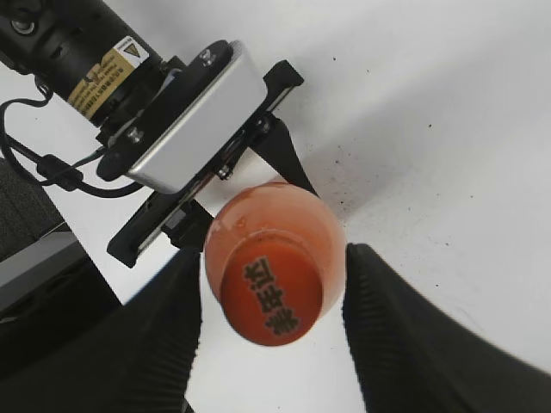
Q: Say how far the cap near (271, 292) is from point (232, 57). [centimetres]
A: 11.1 centimetres.
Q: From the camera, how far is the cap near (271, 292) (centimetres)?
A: 11.7 centimetres.
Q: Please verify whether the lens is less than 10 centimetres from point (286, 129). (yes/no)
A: No.
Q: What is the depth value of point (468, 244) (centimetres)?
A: 35.9 centimetres.
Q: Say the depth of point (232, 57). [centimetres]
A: 18.4 centimetres.
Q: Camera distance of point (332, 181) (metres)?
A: 0.361 metres.
